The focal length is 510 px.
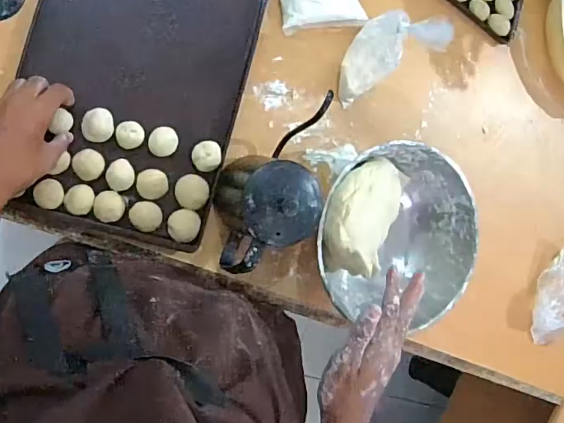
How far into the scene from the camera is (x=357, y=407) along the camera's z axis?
0.458 m

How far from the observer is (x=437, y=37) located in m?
0.658

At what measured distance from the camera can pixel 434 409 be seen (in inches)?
55.13

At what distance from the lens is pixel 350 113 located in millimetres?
619

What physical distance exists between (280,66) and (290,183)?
0.580 feet

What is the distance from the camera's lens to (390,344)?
0.477 metres

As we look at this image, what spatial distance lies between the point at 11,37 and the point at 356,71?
0.383 m

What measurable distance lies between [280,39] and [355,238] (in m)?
0.245

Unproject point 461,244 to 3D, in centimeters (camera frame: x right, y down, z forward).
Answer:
(23.3, 3.5, 62.7)

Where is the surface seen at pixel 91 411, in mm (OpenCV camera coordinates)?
(-116, 124, 281)

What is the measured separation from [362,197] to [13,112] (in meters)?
0.355

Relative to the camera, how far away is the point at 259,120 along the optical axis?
0.584 meters

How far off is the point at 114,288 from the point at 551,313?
684 millimetres

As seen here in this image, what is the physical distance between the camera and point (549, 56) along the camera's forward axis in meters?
0.738

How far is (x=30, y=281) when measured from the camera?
1.359 ft

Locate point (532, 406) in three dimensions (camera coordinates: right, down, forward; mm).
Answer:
(747, 502, 1248)

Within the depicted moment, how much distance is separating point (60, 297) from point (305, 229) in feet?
0.780

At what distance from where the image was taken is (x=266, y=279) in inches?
24.03
